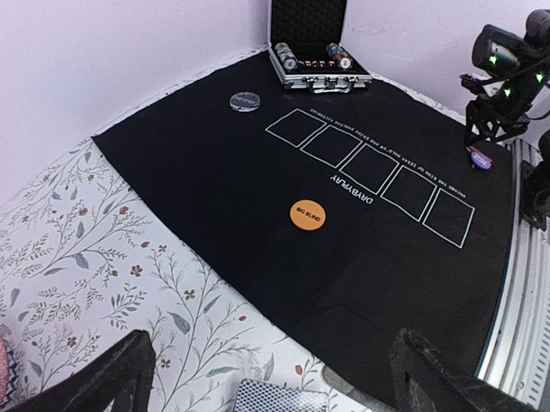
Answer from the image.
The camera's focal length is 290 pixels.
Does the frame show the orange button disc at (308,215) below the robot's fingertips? No.
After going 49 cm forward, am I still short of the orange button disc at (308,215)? No
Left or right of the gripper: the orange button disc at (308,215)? I'd say right.
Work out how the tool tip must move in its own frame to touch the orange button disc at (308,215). The gripper should go 4.7 cm right, 9.8 cm down and 28.7 cm forward.
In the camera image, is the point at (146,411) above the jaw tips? No.
